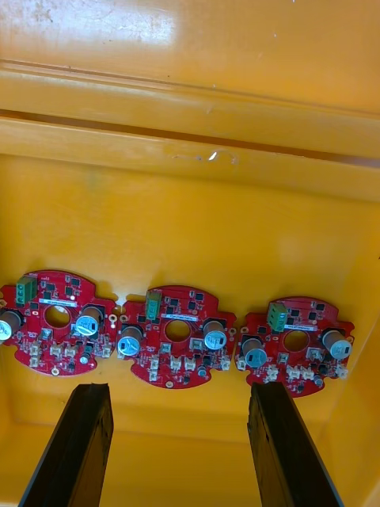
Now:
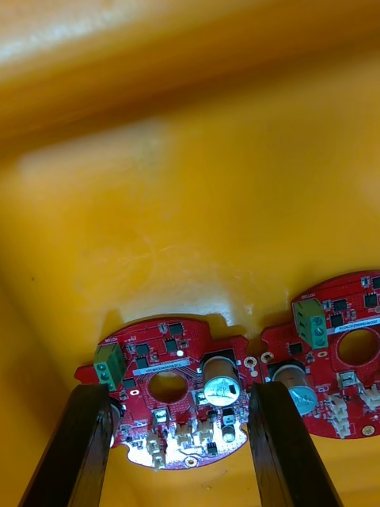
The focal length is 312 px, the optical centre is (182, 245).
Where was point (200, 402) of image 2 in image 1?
[74, 333]
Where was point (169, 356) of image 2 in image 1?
[65, 297]
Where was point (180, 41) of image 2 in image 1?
[128, 132]
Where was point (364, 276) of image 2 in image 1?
[192, 290]
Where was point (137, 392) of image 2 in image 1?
[37, 313]
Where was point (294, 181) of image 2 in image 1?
[167, 224]
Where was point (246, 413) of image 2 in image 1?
[100, 350]
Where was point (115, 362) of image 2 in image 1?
[30, 288]
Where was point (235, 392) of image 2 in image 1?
[94, 329]
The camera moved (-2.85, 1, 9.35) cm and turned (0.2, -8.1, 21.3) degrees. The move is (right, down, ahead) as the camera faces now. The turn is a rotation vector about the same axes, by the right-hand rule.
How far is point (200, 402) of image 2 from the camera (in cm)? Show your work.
Same point in image 1: (74, 333)
Lens distortion: small
With the camera's turn undone = (74, 333) rotated by (-0.2, 8.1, -21.3) degrees = (158, 356)
Shift in y = 356 - 402 = -46 px
Pixels from centre = 356 - 245 = 111 px
Depth = (focal length × move down - pixels from centre × move ahead) / shift = (312 × 1 - 111 × 9.35) / (-46) = (312 - 1037.85) / (-46) = -725.85 / (-46) = 15.8 cm
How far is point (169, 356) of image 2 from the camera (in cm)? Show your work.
Same point in image 1: (65, 297)
Lens distortion: small
With the camera's turn undone = (65, 297) rotated by (-0.2, 8.1, -21.3) degrees = (138, 326)
Shift in x = 138 - 169 = -31 px
Pixels from centre = 138 - 182 = -44 px
Depth = (focal length × move right - pixels from centre × move ahead) / shift = (312 × (-2.85) - (-44) × 9.35) / (-31) = (-889.2 - (-411.4)) / (-31) = -477.8 / (-31) = 15.4 cm
